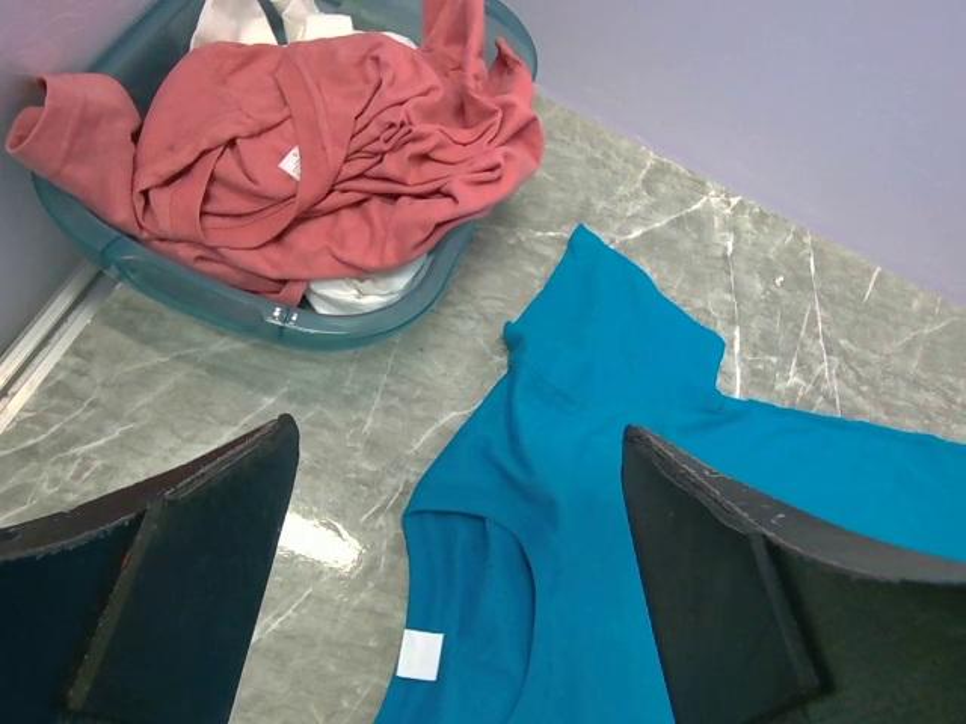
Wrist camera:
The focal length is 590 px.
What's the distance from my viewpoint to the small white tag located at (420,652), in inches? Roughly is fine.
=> It's about 14 in away.
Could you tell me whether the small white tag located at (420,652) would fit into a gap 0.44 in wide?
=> Nope.
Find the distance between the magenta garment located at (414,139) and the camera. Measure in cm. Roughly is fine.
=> Around 40 cm.
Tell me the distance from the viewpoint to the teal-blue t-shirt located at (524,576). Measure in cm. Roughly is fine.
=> The depth is 39 cm.
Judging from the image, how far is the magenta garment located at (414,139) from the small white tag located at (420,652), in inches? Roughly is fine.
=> 13 in
